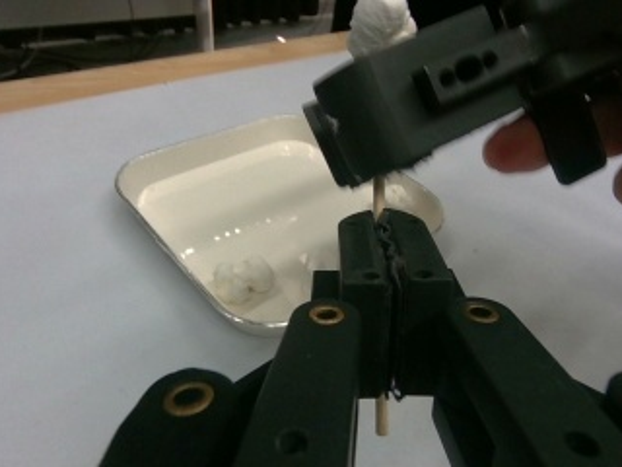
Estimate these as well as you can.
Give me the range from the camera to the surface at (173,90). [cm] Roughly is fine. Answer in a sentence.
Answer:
The surface at (173,90) sits about 36cm away.
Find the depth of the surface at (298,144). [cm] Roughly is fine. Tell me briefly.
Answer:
31cm or so.
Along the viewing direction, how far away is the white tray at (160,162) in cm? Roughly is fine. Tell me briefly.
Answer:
26cm or so.
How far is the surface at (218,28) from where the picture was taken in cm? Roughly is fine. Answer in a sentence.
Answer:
It's 219cm away.
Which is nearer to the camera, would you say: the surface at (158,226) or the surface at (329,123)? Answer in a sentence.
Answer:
That's the surface at (329,123).
